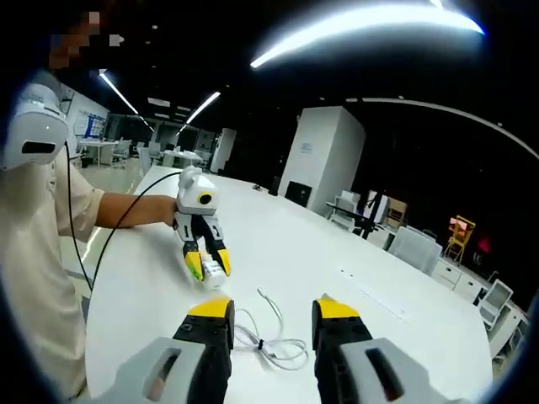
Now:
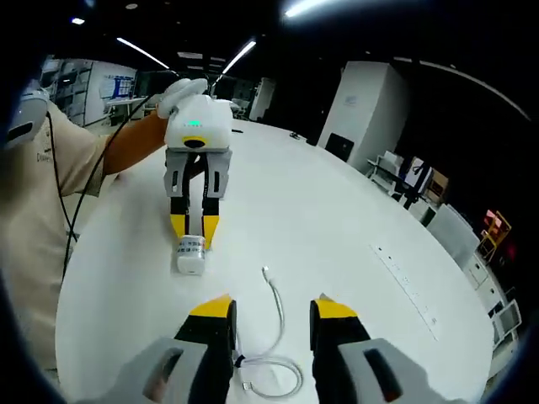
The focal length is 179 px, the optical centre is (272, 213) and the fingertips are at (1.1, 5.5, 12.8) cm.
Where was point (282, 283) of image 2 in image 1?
[276, 297]
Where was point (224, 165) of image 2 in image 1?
[215, 221]
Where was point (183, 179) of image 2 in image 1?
[191, 230]
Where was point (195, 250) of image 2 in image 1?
[219, 270]
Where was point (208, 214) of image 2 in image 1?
[220, 248]
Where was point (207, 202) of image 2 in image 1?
[215, 242]
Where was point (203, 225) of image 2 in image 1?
[218, 256]
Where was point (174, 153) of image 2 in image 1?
[183, 214]
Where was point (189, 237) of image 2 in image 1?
[210, 262]
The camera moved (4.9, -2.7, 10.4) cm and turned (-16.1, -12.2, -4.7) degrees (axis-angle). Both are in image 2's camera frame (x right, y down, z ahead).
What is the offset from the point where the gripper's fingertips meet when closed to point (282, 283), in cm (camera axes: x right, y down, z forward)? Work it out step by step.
Match in image 1: (276, 297)
Lens distortion: too large to triangulate
Depth by eye ≈ 22.7 cm
Right of the camera ≈ 1.4 cm
Down from the camera ≈ 9.4 cm
From the fingertips = (right, down, depth) - fingertips = (1.4, 9.4, 22.7) - (1.1, 5.5, 12.8) = (0.3, 3.9, 9.9) cm
Between the fingers? no
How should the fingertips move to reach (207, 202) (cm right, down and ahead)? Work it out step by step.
Match in image 1: (215, 242)
Lens distortion: small
With the camera's turn undone = (215, 242) rotated by (16.1, 12.2, 4.7) degrees = (255, 188)
Parallax in x = 255 - 207 = 48 px
Pixels from centre = 255 - 272 = -17 px
Depth = (focal length · move right - pixels from centre · move ahead) / parallax = (179 · 4.9 - (-17) · 10.4) / 48 = (877.1 - (-176.8)) / 48 = 1053.9 / 48 = 22.0 cm
Right of the camera ≈ -8.3 cm
Down from the camera ≈ -1.4 cm
From the fingertips = (right, down, depth) - fingertips = (-8.3, -1.4, 22.0) - (1.1, 5.5, 12.8) = (-9.4, -6.9, 9.2) cm
Between the fingers? no
